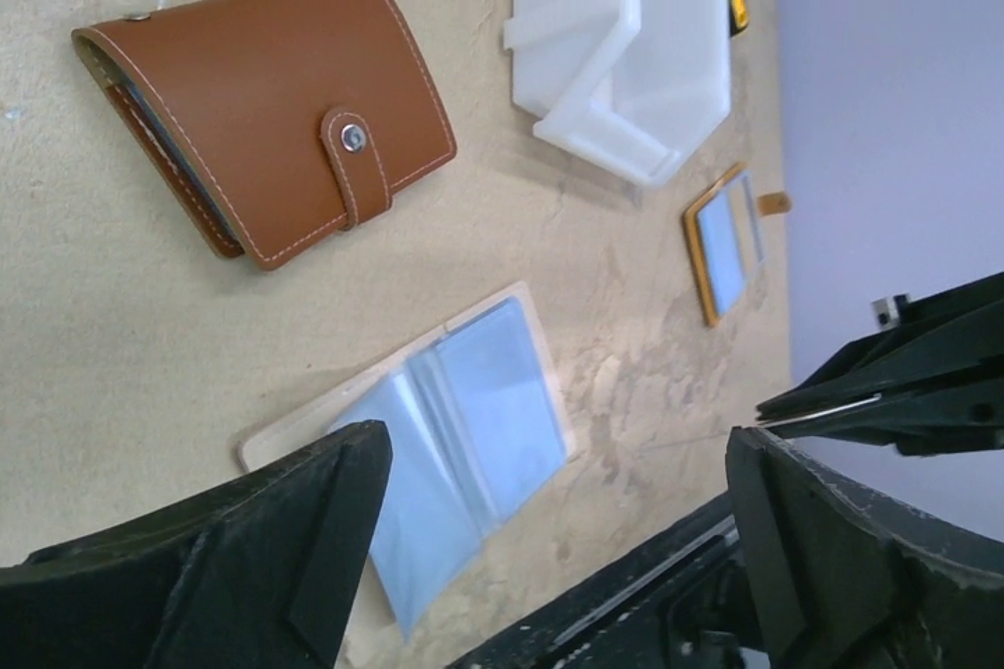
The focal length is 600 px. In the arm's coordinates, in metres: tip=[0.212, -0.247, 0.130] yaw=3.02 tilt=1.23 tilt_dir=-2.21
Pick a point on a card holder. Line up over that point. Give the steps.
Card holder: pixel (439, 425)
Where the gripper would land: (296, 428)
Gap right in the picture ≈ 0.062 m
Gap up in the picture ≈ 0.001 m
Picture right, in the arm's axes = (cos(yaw), sin(yaw)) = (cos(3.02), sin(3.02)) = (-0.993, 0.121)
Picture up, in the arm's axes = (-sin(yaw), cos(yaw)) = (-0.121, -0.993)
Move = gap right * picture right + gap up * picture up = 0.062 * (-0.993, 0.121) + 0.001 * (-0.121, -0.993) = (-0.062, 0.007) m
Target = tip + move = (0.212, -0.247) + (-0.062, 0.007) = (0.150, -0.240) m
Distance to move = sqrt((-0.062)^2 + 0.007^2) = 0.062 m
Lined up before moving (within 0.02 m)? 0.062 >= 0.02, so no
